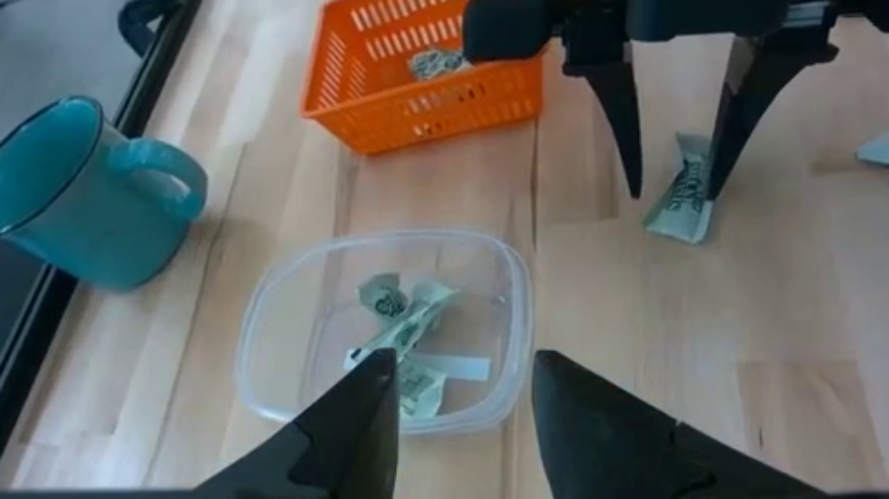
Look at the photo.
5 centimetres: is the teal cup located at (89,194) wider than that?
yes

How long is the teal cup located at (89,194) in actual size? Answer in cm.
13.8

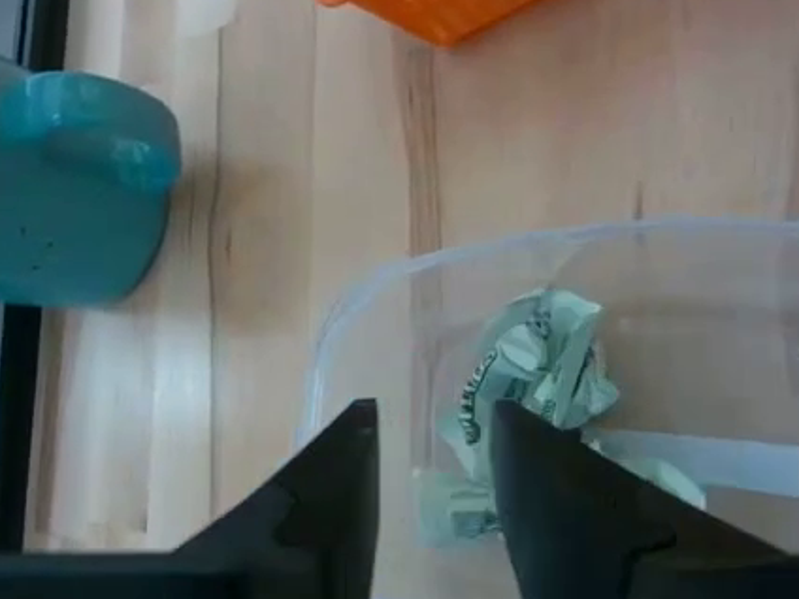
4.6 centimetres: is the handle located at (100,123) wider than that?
no

